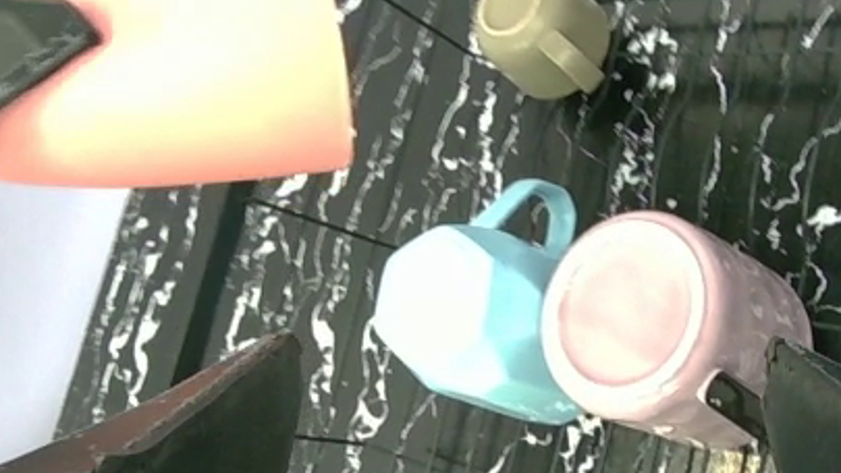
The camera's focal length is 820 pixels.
Sideways direction for the light blue cup to reach alignment with the gripper, in image terms: right.
The mug at pixel (x=538, y=28) reaches the light blue cup at pixel (x=459, y=299) after moving, by the camera's directions, 0.03 meters left, 0.14 meters down and 0.09 meters back.
